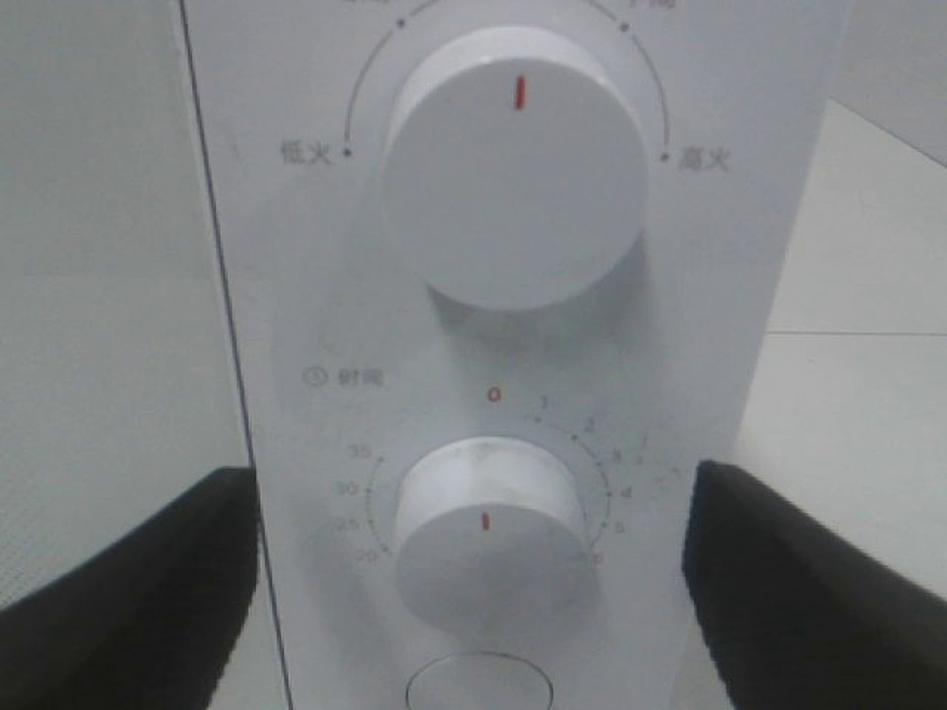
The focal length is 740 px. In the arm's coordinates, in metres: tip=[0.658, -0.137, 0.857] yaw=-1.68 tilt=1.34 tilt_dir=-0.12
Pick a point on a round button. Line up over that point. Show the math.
Round button: pixel (477, 688)
Going straight down, the gripper lands at: (468, 598)
Error right in the image ≈ 0.005 m
Error up in the image ≈ 0.017 m (as if seen from straight overhead; perspective puts the point's pixel below the landing spot)
Image right, in the arm's axes = (cos(yaw), sin(yaw)) = (cos(-1.68), sin(-1.68)) = (-0.109, -0.994)
Image up, in the arm's axes = (-sin(yaw), cos(yaw)) = (0.994, -0.109)
Move = error right × image right + error up × image up = 0.005 × (-0.109, -0.994) + 0.017 × (0.994, -0.109) = (0.016, -0.007) m
New position = tip + move = (0.658, -0.137) + (0.016, -0.007) = (0.674, -0.144) m
Length of the move = √(0.016² + (-0.007)²) = 0.017 m
Lined up before the move (within 0.02 m)? 0.017 < 0.02, so yes
